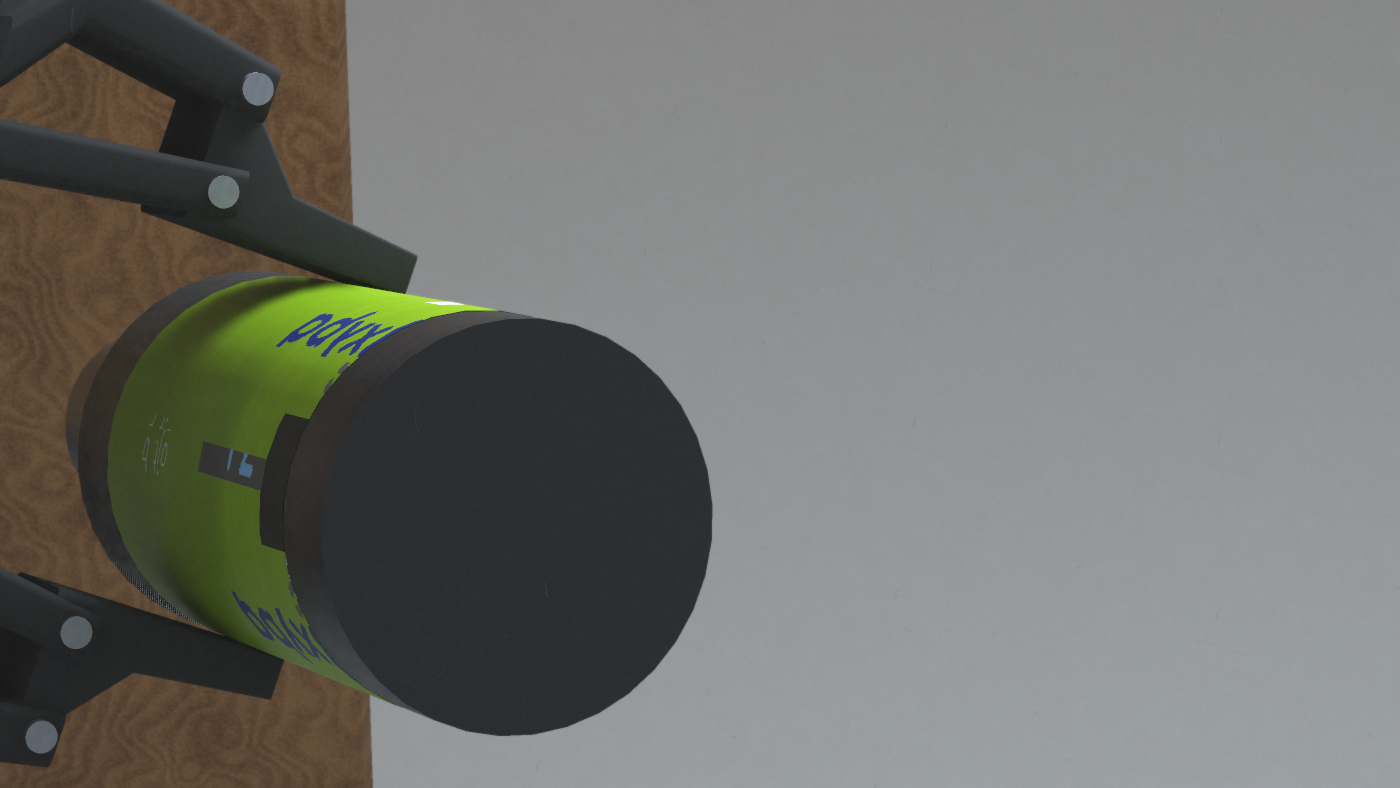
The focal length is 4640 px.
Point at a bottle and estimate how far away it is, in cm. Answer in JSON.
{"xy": [399, 493], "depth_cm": 58.5}
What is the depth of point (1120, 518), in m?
2.380
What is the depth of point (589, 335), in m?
0.593
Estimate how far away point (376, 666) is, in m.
0.585
